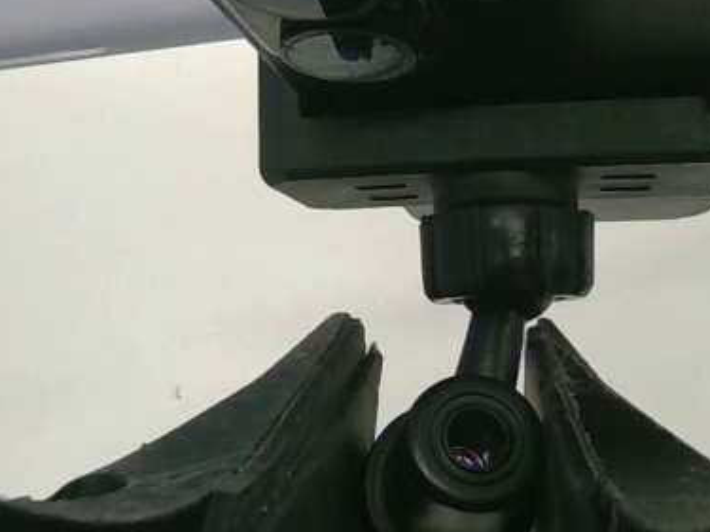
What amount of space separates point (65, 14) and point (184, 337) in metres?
0.239

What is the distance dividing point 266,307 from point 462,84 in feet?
1.082

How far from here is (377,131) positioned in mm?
121

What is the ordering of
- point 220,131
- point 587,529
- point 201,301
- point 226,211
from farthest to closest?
point 220,131, point 226,211, point 201,301, point 587,529

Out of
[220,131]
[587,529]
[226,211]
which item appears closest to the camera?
[587,529]

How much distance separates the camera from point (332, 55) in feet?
0.347

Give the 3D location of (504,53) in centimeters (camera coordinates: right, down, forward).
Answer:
(1.9, -2.7, 10.3)

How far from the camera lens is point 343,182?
0.412ft

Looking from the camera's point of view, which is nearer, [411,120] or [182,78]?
[411,120]

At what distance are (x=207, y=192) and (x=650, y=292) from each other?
0.820ft

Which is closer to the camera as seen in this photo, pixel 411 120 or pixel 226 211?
pixel 411 120

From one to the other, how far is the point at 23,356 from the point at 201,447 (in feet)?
1.219

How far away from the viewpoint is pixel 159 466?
0.265 feet

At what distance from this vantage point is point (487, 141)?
0.379 feet

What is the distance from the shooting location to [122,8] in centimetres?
53.5

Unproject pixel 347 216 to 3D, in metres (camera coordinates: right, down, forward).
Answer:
(-0.003, -0.027, 0.460)

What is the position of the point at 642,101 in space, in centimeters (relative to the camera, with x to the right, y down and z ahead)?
(4.0, -2.3, 11.0)

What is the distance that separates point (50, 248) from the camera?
1.513ft

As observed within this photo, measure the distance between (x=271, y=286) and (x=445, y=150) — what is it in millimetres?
327

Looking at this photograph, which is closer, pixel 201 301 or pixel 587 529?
pixel 587 529

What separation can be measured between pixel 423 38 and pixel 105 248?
38.5 centimetres

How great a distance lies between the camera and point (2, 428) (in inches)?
16.03

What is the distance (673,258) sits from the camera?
0.430 metres
